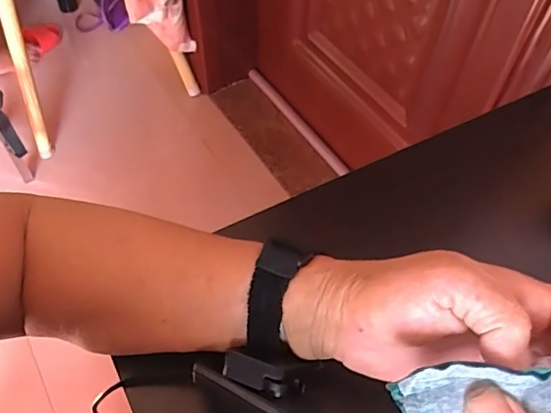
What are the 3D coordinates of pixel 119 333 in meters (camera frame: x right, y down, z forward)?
(-0.094, 0.076, 0.303)

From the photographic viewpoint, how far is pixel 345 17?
3.682 ft

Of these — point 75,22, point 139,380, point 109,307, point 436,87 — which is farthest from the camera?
point 75,22

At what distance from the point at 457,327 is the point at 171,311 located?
0.486ft

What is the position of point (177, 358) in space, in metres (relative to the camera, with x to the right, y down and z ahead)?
(-0.061, 0.094, 0.314)

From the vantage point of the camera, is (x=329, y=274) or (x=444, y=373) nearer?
(x=444, y=373)

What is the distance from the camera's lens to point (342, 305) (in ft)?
0.849

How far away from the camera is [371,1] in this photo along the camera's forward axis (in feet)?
3.372

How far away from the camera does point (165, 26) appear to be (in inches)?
55.65

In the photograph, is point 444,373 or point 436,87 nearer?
point 444,373

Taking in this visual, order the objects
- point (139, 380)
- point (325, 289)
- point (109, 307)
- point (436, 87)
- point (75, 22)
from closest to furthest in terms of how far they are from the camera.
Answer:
point (325, 289)
point (109, 307)
point (139, 380)
point (436, 87)
point (75, 22)

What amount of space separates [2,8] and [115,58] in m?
0.660

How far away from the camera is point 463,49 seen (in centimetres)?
91.7

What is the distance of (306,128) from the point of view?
1.561 meters

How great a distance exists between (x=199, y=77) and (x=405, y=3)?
0.720 m

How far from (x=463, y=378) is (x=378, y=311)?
4.5 centimetres

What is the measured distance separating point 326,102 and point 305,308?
4.077ft

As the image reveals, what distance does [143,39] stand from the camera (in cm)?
181.5

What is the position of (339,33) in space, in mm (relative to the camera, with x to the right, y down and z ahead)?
(132, -373, 1173)

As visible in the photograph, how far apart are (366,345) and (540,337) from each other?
0.078m

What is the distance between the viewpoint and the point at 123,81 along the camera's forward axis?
1903mm

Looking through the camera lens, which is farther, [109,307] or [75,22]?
[75,22]

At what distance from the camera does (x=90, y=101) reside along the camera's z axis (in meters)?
1.929
